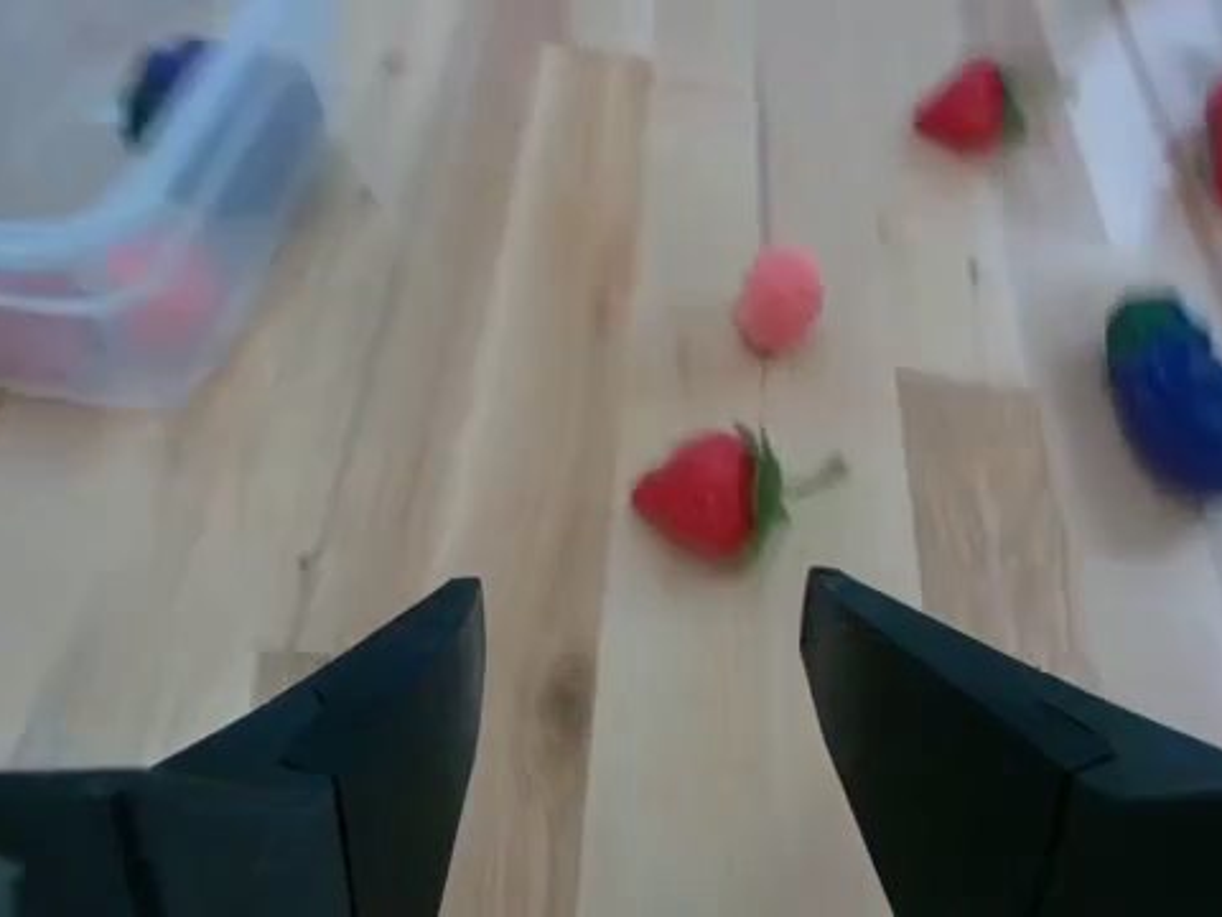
If you sort the red strawberry at x=971, y=118 and the small strawberry at x=711, y=497 by negative x ascending, which is at index 0, the red strawberry at x=971, y=118 or the small strawberry at x=711, y=497?
The red strawberry

Supposing the image were spun a quarter turn four times, would the small strawberry at x=711, y=497 lie to the right or left of the red strawberry at x=971, y=118?
Left

To get the red strawberry at x=971, y=118 sharp after focusing on the small strawberry at x=711, y=497, would the focus have to move farther out?
Yes

